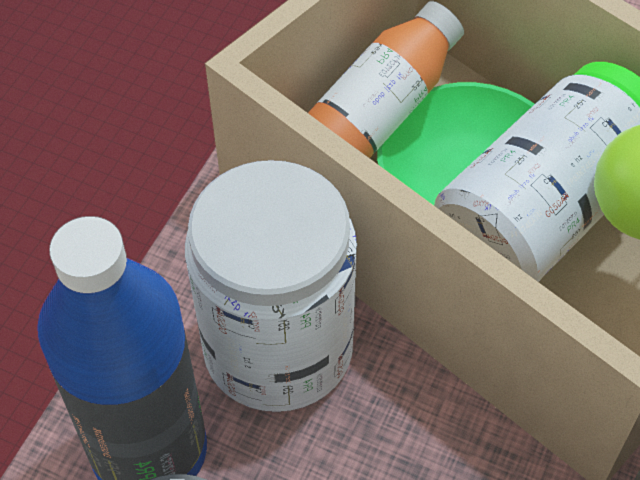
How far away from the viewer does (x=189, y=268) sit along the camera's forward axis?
60.8 cm

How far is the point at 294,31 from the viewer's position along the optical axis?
699 millimetres

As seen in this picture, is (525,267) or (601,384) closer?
(601,384)

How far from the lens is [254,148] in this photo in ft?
2.291

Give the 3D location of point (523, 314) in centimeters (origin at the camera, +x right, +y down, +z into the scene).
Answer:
(10.1, 3.7, 59.6)

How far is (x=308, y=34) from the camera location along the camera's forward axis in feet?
2.341

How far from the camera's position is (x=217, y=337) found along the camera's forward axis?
62.9cm

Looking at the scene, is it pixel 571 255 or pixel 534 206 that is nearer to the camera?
pixel 534 206

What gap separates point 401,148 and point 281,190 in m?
0.178

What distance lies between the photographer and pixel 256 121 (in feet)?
2.210

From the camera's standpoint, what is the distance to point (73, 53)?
1913 mm

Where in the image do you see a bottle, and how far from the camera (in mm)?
[120,358], 531 mm

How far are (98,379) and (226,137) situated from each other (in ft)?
0.736

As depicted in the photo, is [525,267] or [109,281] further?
[525,267]

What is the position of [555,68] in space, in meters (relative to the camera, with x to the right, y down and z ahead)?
(0.149, -0.109, 0.759)

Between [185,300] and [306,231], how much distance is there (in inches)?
6.17

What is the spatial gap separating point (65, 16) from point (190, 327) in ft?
4.436

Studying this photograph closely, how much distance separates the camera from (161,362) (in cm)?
54.4
